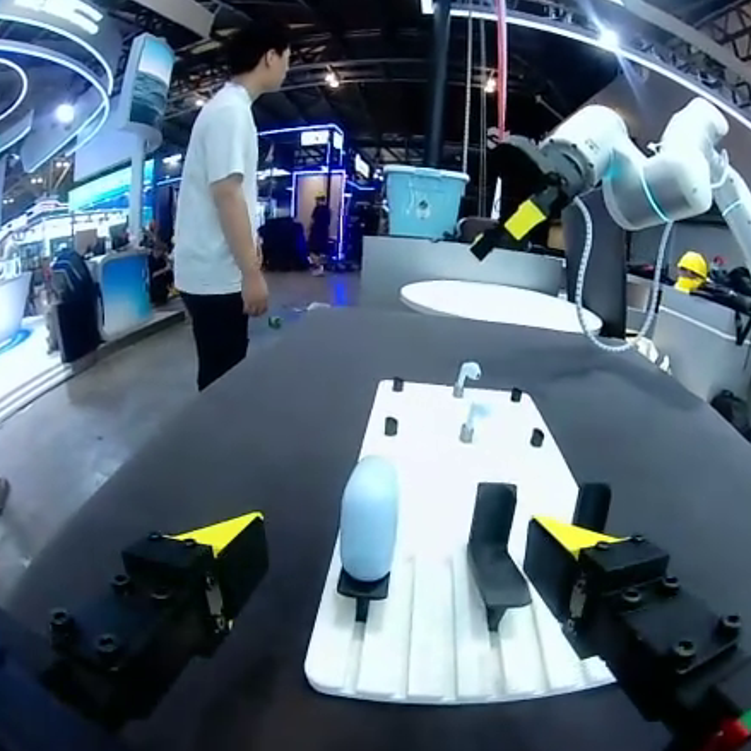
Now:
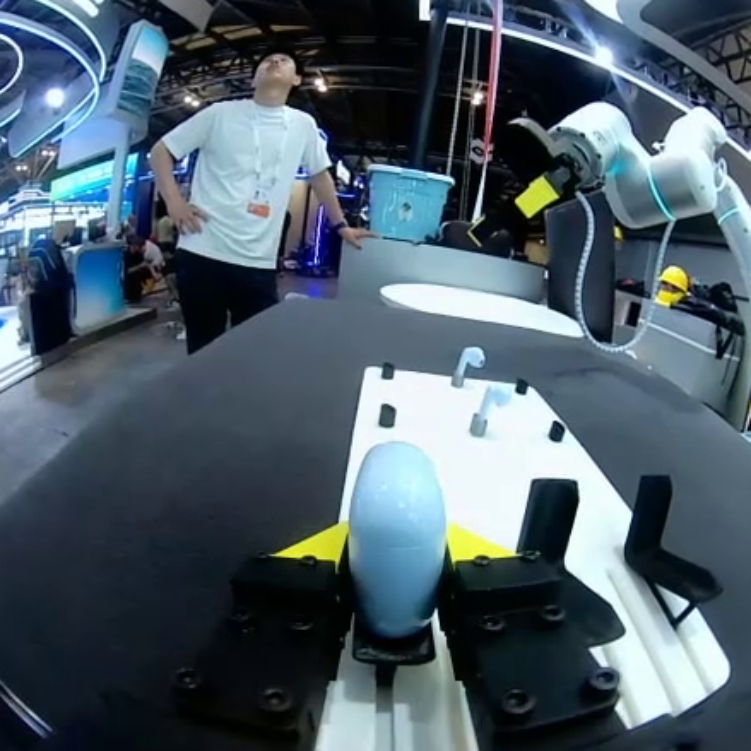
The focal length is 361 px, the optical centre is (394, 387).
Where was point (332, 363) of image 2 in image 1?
[349, 377]
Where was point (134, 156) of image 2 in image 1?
[150, 162]
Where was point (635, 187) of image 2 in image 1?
[630, 191]
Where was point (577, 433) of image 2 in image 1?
[557, 438]
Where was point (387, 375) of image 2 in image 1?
[397, 388]
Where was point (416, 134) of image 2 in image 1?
[430, 125]
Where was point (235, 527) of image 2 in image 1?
[270, 520]
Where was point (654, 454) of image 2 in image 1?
[631, 454]
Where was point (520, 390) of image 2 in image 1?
[514, 398]
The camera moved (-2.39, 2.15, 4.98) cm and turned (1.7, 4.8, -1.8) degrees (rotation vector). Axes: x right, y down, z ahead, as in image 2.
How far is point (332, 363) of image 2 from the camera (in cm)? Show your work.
Match in image 1: (349, 377)
Lens distortion: small
Without the rotation = (349, 377) rotated by (-1.7, -4.8, 1.8) degrees = (318, 386)
Disparity in y = 386 − 363 = 23 px
Pixels from centre = 386 − 387 = -1 px
Depth = (focal length × move down − pixels from centre × move ahead) ÷ disparity = (361 × 2.15 − (-1) × 4.98) ÷ 23 = (776.15 − (-4.98)) ÷ 23 = 781.13 ÷ 23 = 34.0 cm
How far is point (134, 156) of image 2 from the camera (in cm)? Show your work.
Match in image 1: (150, 162)
Lens distortion: too large to triangulate
Depth by eye ≈ 402.6 cm
